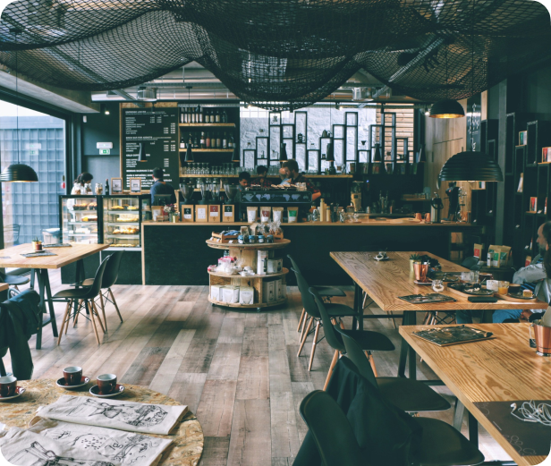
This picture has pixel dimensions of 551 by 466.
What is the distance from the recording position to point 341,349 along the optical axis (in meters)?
3.04

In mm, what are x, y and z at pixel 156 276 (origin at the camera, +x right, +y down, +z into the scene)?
(-1748, 641, 7047)

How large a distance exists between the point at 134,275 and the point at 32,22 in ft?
19.9

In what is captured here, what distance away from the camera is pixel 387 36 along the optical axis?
1.50 meters

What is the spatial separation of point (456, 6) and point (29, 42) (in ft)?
4.40

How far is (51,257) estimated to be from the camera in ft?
15.6

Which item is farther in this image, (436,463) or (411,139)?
(411,139)

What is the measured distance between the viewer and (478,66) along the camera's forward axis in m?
2.40

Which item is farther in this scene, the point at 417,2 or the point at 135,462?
the point at 417,2

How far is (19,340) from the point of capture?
252 cm

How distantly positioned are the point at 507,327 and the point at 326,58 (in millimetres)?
1670

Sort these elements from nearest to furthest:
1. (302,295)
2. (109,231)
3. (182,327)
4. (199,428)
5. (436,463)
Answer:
(199,428) < (436,463) < (302,295) < (182,327) < (109,231)

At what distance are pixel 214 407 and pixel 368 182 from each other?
752 cm

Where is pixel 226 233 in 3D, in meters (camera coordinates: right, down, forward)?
(-0.60, 0.01, 5.89)

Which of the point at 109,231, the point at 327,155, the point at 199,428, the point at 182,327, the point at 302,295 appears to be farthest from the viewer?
the point at 327,155

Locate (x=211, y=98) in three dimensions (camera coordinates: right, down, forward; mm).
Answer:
(-1265, -2654, 9523)

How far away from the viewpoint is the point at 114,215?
7.31 m

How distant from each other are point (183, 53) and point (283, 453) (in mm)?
2102

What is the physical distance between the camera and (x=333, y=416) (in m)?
1.28

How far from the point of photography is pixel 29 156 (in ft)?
27.1

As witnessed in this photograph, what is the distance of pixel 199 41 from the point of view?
1838 millimetres

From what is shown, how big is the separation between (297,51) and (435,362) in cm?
129

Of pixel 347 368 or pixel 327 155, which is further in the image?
pixel 327 155
